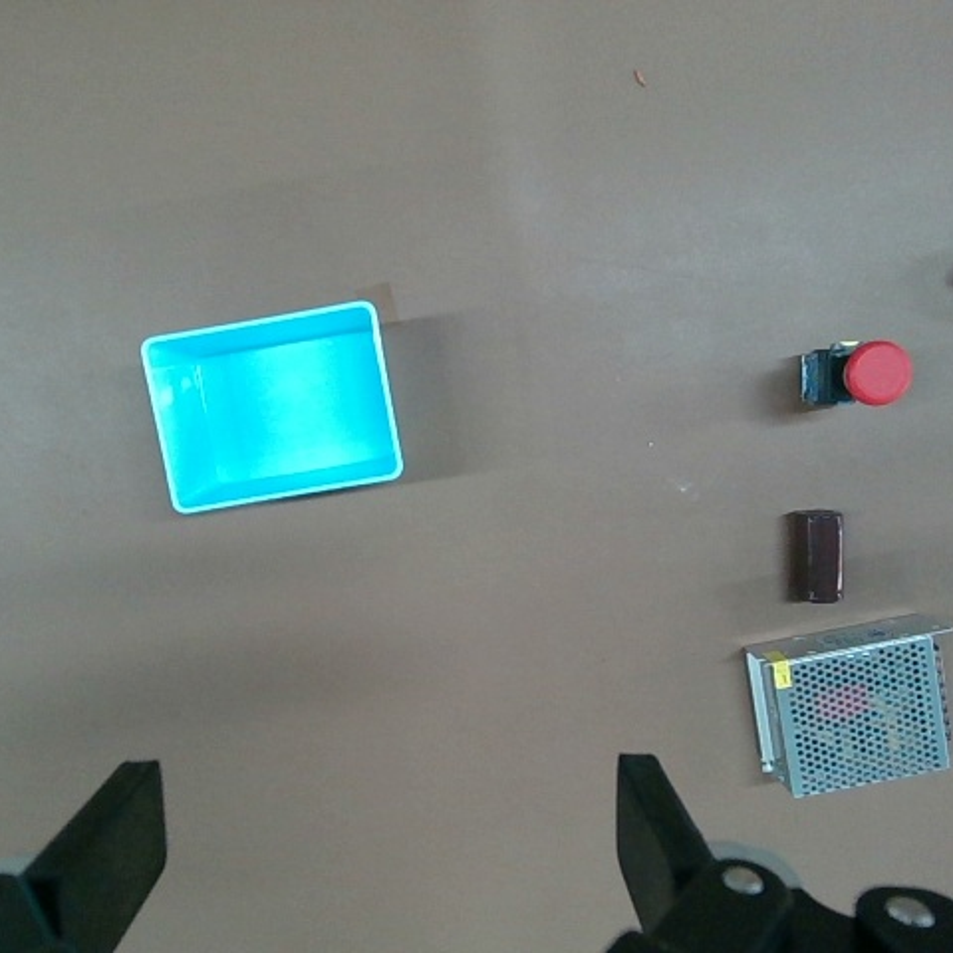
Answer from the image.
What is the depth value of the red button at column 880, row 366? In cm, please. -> 45.6 centimeters.
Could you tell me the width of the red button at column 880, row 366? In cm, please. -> 4.1 centimeters.
